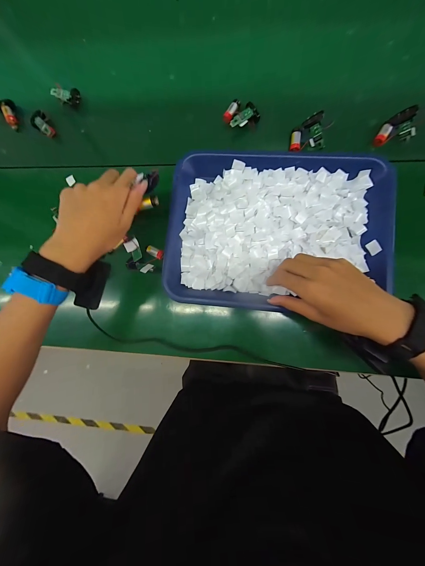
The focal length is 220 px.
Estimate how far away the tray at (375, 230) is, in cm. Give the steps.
Opposite edges: (166, 234), (395, 234)
Real size: about 36.4 cm
Size in the image = 395 - 166 = 229 px
Distance = focal length * real size / size in the image = 220 * 36.4 / 229 = 35.0 cm
